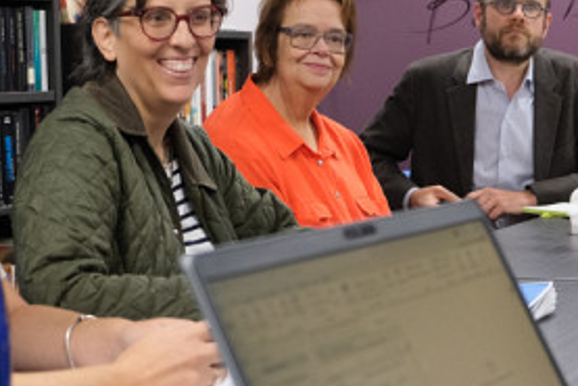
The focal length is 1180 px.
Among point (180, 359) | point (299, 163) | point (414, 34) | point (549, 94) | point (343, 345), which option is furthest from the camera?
point (414, 34)

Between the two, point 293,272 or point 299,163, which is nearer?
point 293,272

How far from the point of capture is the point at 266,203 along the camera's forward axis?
7.21 feet

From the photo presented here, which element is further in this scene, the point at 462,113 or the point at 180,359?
the point at 462,113

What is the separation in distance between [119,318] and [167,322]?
20 cm

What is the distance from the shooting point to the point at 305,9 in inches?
113

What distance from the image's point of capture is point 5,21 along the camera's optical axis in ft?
11.0

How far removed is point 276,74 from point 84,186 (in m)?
1.22

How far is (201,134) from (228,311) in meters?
1.54

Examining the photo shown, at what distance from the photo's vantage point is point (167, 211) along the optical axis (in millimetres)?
1926

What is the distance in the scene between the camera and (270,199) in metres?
2.21

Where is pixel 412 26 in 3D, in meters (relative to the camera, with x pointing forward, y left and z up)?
(5.15, -0.54, 0.73)

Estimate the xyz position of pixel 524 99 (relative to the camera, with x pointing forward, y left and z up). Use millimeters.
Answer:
(3693, -733, 293)

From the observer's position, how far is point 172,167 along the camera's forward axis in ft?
6.68

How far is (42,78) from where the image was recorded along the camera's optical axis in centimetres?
350

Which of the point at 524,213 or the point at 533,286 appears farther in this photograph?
the point at 524,213

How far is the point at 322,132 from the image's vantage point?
9.74 feet

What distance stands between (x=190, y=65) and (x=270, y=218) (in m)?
0.38

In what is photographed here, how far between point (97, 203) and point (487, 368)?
1010 millimetres

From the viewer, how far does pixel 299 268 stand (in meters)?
0.70

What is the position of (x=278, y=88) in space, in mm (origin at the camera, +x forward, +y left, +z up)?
(2876, 25, 254)

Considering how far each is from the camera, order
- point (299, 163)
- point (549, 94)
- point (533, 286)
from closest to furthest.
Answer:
point (533, 286) < point (299, 163) < point (549, 94)

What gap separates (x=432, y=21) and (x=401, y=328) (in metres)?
4.47
